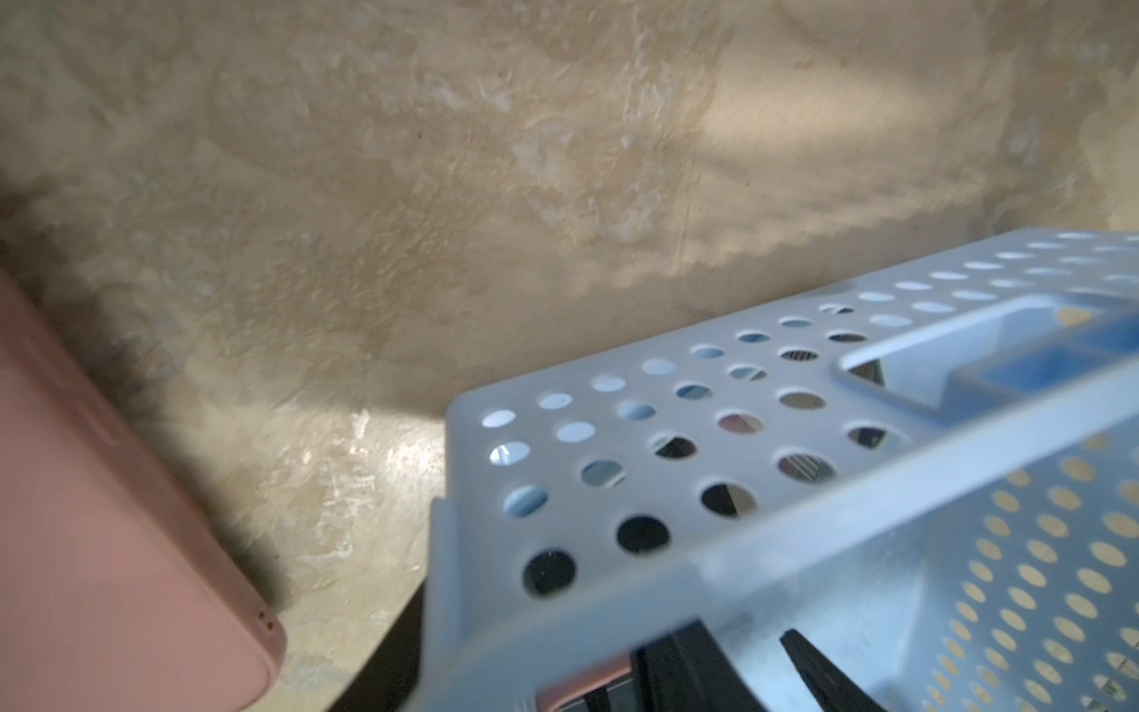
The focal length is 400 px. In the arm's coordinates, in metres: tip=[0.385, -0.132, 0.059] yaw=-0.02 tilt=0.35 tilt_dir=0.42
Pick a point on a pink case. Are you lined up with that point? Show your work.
Pink case: at (136, 624)
Going straight down, the gripper lands at: (515, 472)
Error right in the image ~ -0.096 m
Error up in the image ~ -0.011 m
Image right, in the arm's axes = (cos(yaw), sin(yaw)) = (cos(-0.02), sin(-0.02)) = (1.000, -0.020)
Image up, in the arm's axes = (-sin(yaw), cos(yaw)) = (0.020, 1.000)
Move = error right * image right + error up * image up = -0.096 * (1.000, -0.020) + (-0.011) * (0.020, 1.000) = (-0.096, -0.009) m
New position = tip + move = (0.385, -0.132) + (-0.096, -0.009) = (0.289, -0.141) m
Length of the move = sqrt((-0.096)**2 + (-0.009)**2) = 0.096 m
Lined up (within 0.02 m)? 0.096 >= 0.02, so no
